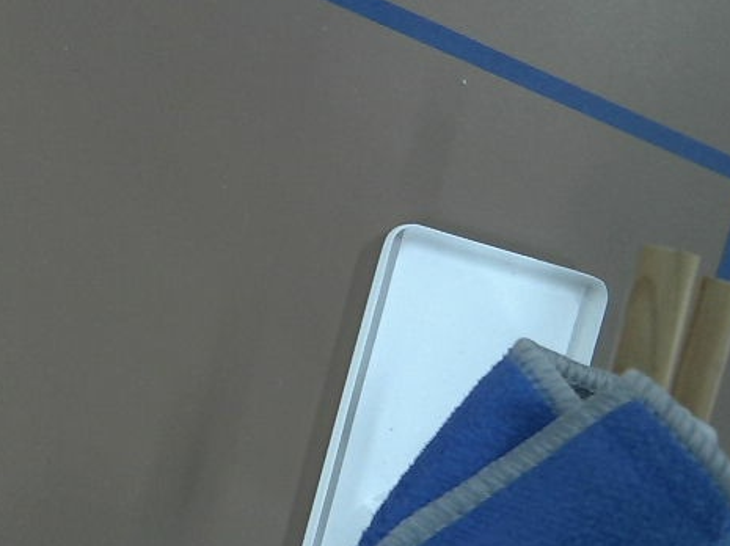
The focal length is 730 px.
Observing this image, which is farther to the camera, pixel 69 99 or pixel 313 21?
pixel 313 21

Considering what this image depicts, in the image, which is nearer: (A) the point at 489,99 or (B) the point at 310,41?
(B) the point at 310,41

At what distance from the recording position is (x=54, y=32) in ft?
0.871

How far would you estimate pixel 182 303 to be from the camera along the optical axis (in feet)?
0.940

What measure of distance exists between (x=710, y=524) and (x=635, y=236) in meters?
0.228

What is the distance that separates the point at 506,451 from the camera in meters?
0.149

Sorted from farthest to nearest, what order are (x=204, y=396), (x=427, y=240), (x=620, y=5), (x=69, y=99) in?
1. (x=620, y=5)
2. (x=427, y=240)
3. (x=204, y=396)
4. (x=69, y=99)

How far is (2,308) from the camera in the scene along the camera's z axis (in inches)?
10.49

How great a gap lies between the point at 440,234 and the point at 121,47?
14.7 centimetres

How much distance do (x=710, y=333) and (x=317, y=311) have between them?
0.476ft

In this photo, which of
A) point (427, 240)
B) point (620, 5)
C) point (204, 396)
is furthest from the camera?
point (620, 5)

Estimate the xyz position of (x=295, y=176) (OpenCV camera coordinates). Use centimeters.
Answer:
(-2.8, -3.9, 29.7)

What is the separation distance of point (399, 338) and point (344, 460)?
0.057 metres

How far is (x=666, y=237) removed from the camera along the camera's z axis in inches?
13.84

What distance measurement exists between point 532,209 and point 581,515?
0.680 feet

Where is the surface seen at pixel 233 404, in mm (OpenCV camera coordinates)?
(-54, 54, 295)

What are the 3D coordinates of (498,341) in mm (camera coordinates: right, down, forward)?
(59, 30, 326)

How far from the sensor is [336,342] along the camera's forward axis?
306mm

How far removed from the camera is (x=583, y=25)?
331 millimetres

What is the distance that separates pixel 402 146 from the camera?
310 millimetres

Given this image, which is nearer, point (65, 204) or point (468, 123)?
point (65, 204)

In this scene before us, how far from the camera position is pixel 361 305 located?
308mm

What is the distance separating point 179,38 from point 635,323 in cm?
19.5
